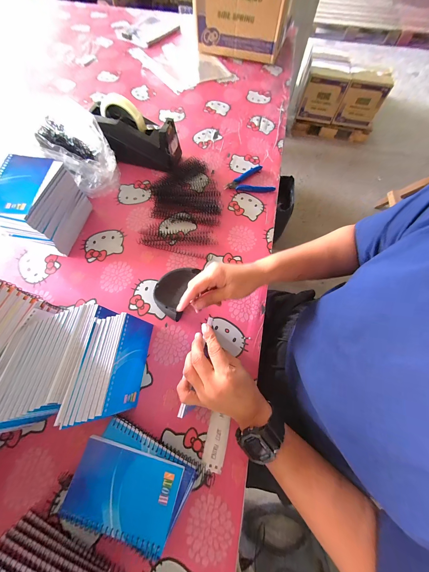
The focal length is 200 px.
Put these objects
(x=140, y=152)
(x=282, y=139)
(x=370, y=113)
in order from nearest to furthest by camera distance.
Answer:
(x=140, y=152)
(x=282, y=139)
(x=370, y=113)

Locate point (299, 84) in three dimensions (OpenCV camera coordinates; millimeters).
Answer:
(854, -2016, 2037)

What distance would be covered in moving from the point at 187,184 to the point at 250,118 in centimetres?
33.5

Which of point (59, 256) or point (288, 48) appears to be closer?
point (59, 256)

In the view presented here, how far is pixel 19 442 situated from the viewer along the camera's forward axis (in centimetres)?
30.0

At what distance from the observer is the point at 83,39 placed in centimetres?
79.2

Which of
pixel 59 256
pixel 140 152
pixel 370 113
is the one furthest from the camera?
pixel 370 113

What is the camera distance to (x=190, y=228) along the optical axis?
0.45 metres

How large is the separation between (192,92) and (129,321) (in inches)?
30.14

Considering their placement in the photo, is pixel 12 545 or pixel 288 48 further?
pixel 288 48

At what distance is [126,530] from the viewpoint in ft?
0.78

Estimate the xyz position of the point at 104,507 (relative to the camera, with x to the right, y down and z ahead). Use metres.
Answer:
(-0.134, 0.270, 0.248)

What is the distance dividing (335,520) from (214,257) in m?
0.40

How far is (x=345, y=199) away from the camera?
164.4 centimetres

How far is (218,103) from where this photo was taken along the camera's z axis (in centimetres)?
64.0

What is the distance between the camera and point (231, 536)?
27.2 cm

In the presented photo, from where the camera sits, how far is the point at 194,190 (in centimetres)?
48.9

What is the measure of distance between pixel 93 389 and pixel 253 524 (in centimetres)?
116.1

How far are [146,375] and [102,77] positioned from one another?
3.151 feet

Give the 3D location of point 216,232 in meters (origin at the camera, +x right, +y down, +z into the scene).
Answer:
(0.005, -0.118, 0.450)

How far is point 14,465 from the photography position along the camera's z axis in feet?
0.95

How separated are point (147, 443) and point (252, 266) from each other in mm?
288

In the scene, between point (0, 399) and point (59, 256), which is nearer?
point (0, 399)
